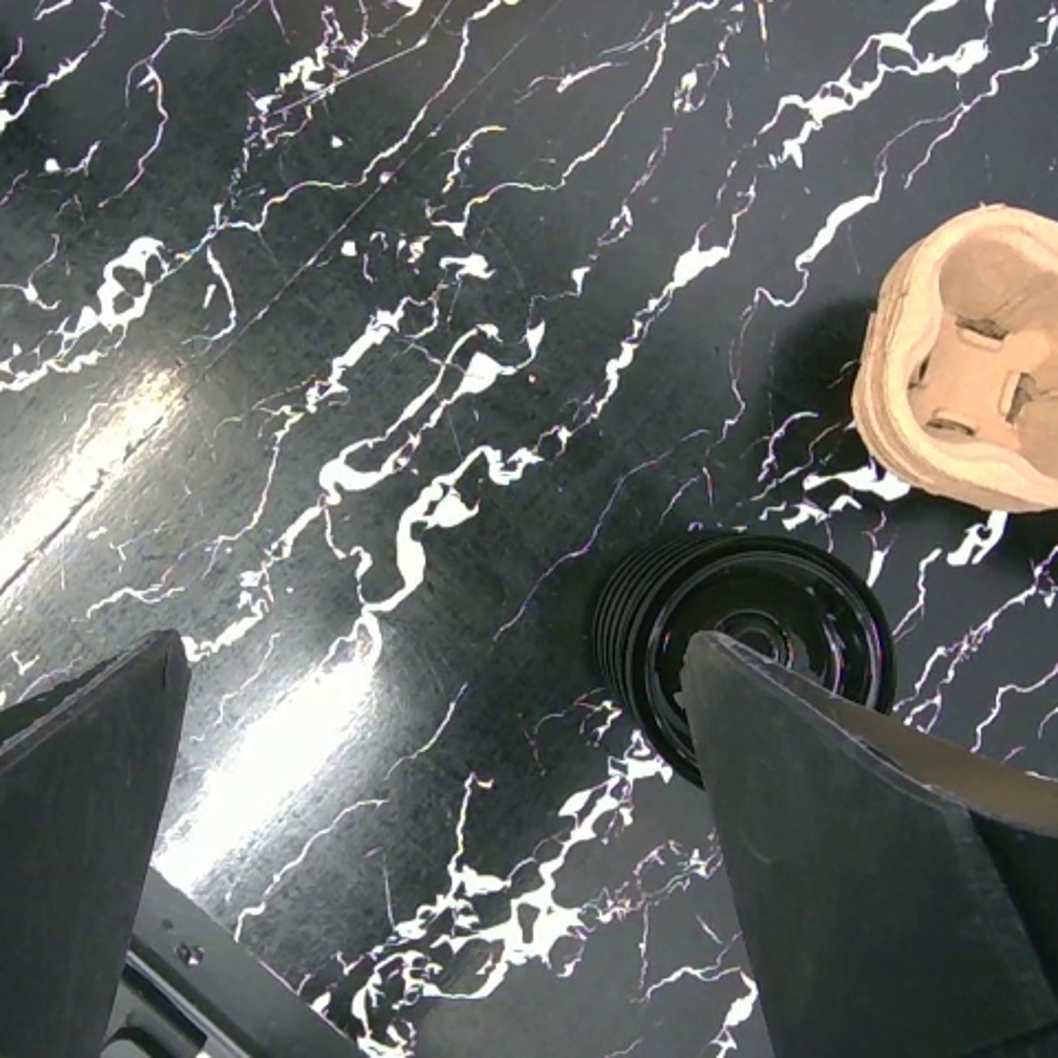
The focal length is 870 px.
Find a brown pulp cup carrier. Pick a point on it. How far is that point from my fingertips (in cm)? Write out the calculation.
Where the fingertips would meet: pixel (432, 651), depth ≈ 14.9 cm
Brown pulp cup carrier: pixel (995, 397), depth ≈ 36.2 cm
Forward = object depth - fingertip depth = 36.2 - 14.9 = 21.3 cm
Right of the fingertips ≈ 23.6 cm
Down from the fingertips ≈ -7.9 cm
Straight-line distance = sqrt(forward^2 + right^2 + down^2) = sqrt(21.3^2 + 23.6^2 + (-7.9)^2) = 32.8 cm
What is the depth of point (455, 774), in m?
0.375
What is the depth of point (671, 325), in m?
0.386
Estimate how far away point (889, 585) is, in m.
0.384
